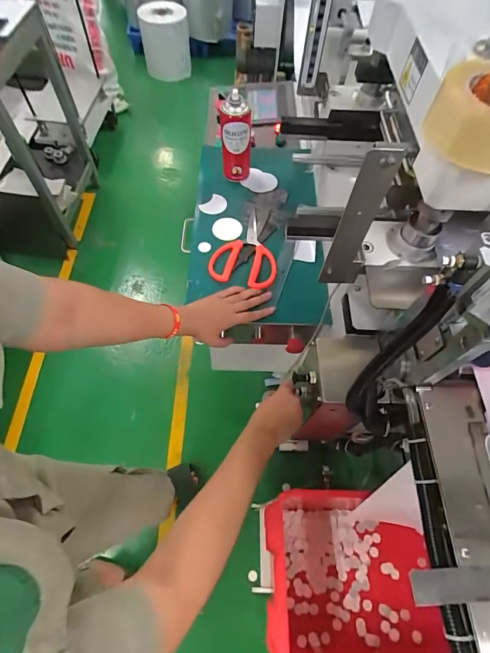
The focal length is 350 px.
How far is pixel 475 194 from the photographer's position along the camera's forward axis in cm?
40.0

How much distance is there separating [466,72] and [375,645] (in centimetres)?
136.6

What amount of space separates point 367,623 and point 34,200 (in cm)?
198.0

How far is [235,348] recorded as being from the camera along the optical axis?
1.015 m

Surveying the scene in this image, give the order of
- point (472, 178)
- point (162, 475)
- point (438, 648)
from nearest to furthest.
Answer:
point (472, 178) < point (162, 475) < point (438, 648)

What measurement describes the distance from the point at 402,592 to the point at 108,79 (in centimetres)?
281.6

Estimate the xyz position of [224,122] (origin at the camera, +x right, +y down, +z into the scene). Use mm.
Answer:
(-42, -414, 701)

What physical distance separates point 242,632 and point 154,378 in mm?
923

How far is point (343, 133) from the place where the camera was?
2.298ft

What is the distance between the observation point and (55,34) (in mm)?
1872

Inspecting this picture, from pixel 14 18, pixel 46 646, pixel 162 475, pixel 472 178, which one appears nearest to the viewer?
pixel 46 646

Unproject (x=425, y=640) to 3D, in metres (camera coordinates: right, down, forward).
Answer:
(0.534, 0.930, 1.023)

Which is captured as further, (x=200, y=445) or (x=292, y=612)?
(x=200, y=445)

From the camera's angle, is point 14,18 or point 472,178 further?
point 14,18

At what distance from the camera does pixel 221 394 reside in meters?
1.402

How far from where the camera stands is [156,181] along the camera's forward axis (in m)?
2.089

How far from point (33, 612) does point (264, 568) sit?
114.0cm

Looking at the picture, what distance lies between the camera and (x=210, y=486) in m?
0.420

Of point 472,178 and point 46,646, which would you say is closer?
point 46,646

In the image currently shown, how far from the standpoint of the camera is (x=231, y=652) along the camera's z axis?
3.662 ft

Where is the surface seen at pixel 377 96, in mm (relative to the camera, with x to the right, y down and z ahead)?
(264, -458, 687)

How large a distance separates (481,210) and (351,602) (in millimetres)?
1175

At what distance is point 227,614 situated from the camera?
1.174 meters
